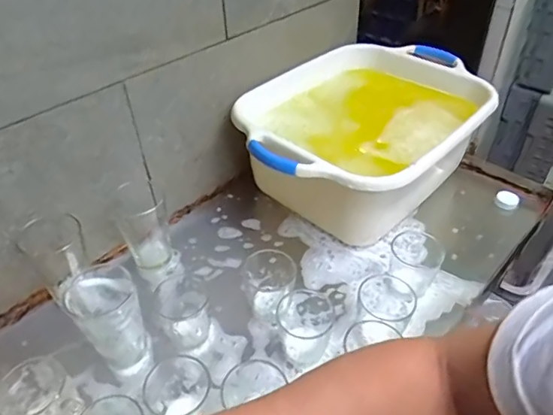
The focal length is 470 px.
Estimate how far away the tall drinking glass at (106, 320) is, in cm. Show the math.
Edge pixels: (77, 274), (147, 360)
True span ~ 15.1 cm
Apparent span = sqrt((147 - 77)**2 + (360 - 274)**2) = 111 px
Distance = focal length * true span / apparent span = 470 * 15.1 / 111 = 63.9 cm
